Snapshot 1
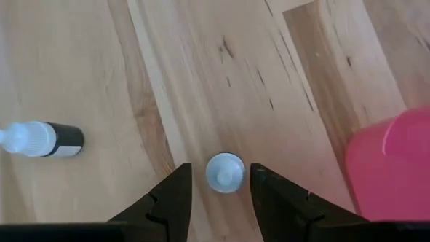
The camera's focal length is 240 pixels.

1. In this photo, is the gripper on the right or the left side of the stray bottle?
Right.
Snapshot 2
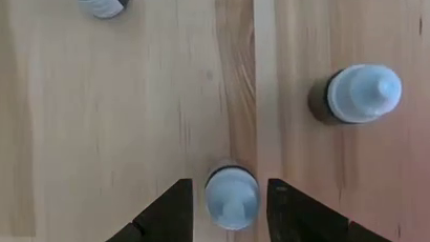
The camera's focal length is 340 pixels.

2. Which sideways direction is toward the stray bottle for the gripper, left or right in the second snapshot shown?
Right.
